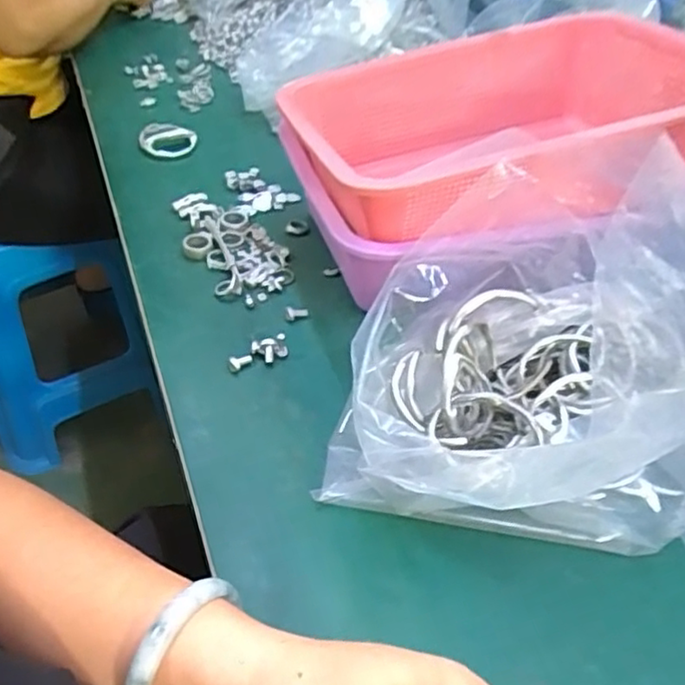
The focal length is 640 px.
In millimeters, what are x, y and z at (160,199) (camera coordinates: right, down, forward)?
(-181, -135, 638)

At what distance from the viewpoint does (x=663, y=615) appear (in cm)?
36.8

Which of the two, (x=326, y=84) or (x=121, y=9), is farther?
(x=121, y=9)

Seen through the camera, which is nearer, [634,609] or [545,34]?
[634,609]

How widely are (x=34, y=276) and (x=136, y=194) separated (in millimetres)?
468

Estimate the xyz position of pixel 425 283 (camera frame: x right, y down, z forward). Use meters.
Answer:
(0.041, -0.028, 0.371)

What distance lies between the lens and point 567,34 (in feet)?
2.064

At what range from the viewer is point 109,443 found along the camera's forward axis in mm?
1207

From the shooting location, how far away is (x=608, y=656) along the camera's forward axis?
1.139 ft

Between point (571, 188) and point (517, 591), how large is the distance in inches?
9.81

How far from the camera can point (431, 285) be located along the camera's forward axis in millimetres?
372

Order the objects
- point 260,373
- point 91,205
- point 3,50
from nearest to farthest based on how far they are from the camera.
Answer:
point 260,373
point 3,50
point 91,205

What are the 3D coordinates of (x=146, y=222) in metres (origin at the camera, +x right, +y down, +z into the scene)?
(-0.187, -0.110, 0.608)

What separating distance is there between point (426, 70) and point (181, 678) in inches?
21.29

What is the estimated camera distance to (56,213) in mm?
905

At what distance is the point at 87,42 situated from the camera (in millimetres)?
871

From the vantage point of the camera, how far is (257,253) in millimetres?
575

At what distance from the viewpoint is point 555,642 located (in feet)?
1.148

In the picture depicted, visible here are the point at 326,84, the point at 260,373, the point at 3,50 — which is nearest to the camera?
the point at 260,373

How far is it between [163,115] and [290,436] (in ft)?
1.617

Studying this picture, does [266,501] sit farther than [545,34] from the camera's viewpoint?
No

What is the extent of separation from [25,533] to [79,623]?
0.172 ft

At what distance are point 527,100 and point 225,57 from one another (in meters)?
0.407
